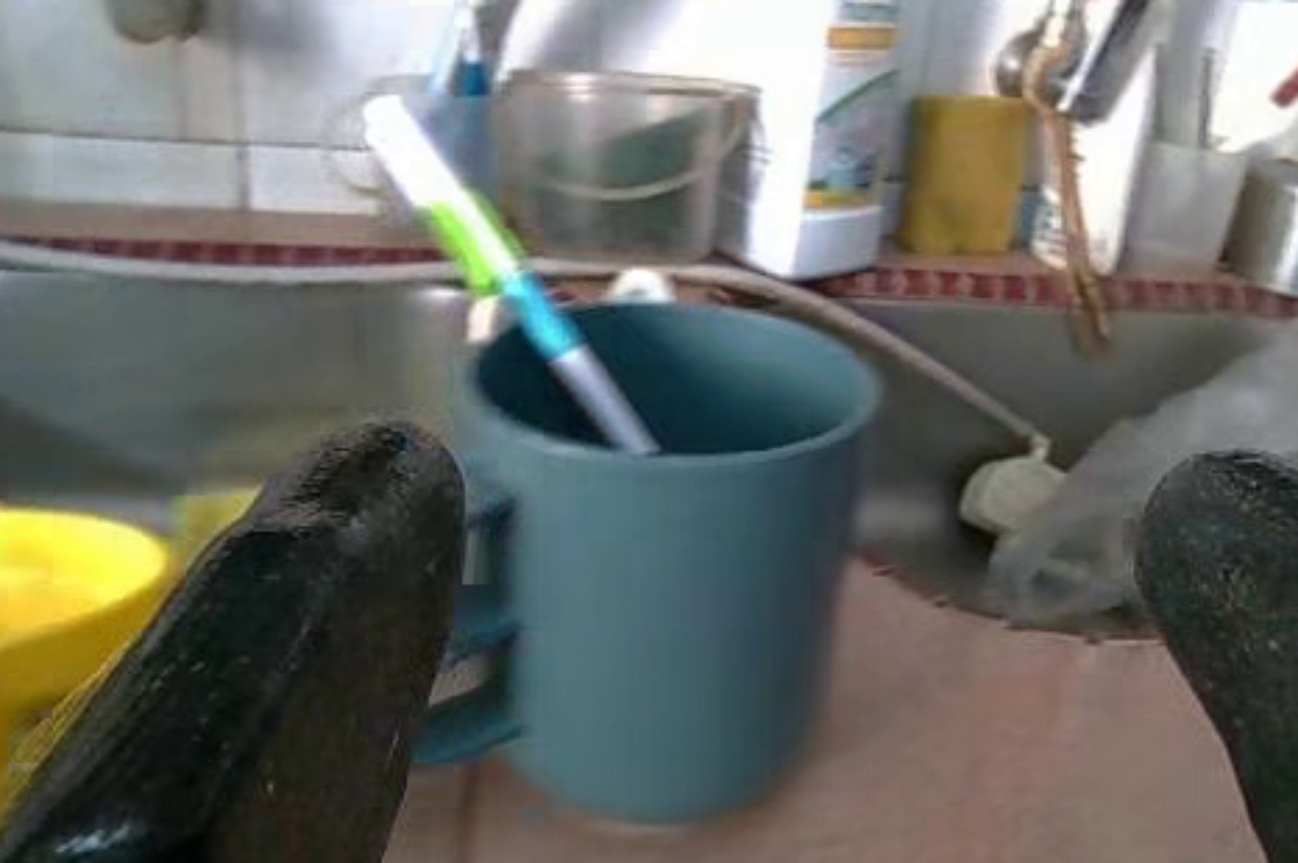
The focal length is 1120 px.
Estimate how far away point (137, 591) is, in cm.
20.7
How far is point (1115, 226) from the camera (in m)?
0.648
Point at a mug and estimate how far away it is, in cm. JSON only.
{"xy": [650, 549], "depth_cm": 20.0}
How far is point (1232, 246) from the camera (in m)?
0.698
